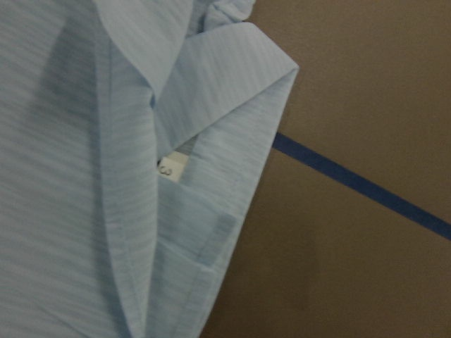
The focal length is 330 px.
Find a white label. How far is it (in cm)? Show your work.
Pixel: (171, 165)
Edges: (166, 178), (178, 152)
Size in the image = sqrt((178 - 166)**2 + (178 - 152)**2) = 29 px
Real size ~ 1.4 cm
Depth = focal length * real size / size in the image = 330 * 1.4 / 29 = 15.9 cm
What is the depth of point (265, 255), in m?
0.173
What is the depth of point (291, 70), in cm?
18.7
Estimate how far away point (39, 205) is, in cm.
14.2
